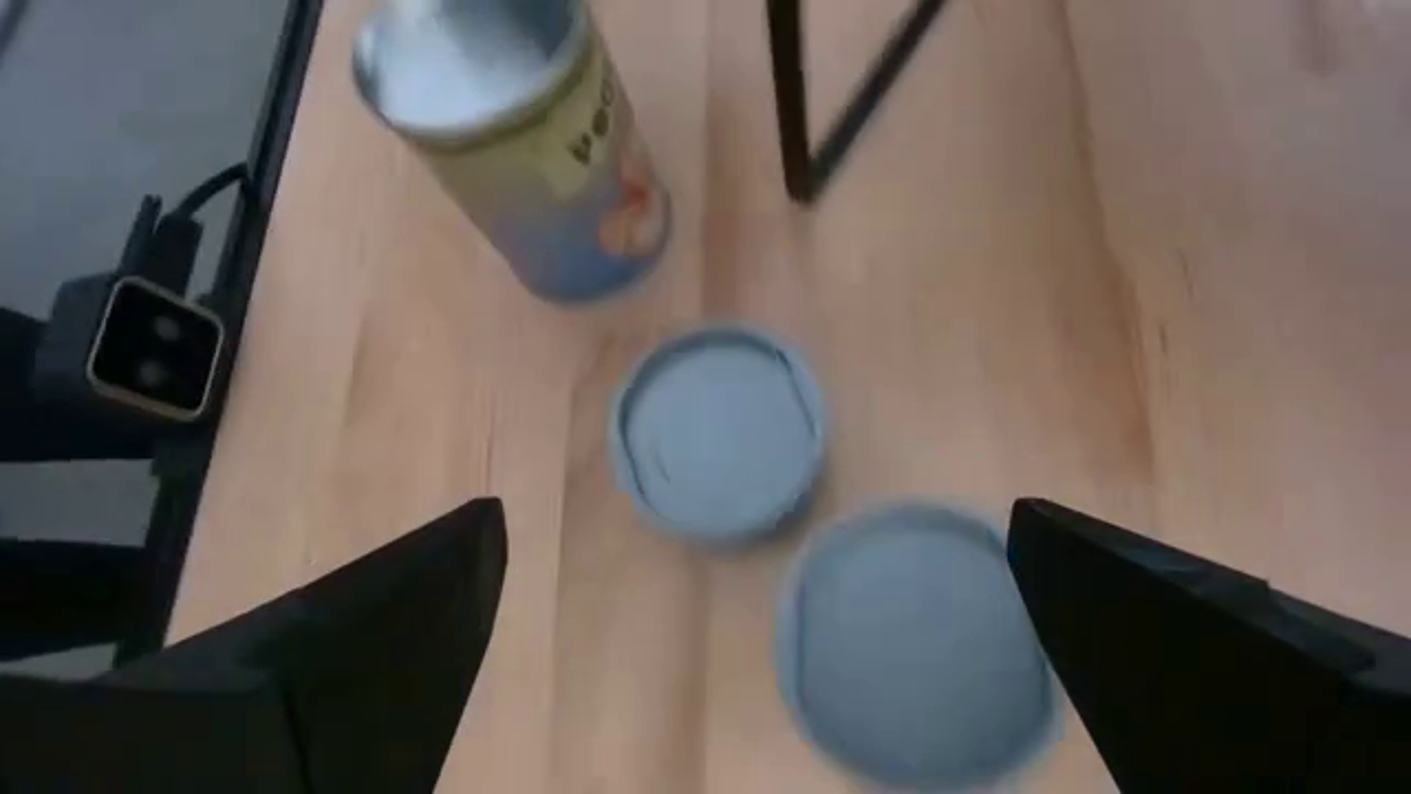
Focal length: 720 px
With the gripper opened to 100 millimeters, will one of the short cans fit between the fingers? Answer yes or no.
Yes.
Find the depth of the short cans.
~212 millimeters.
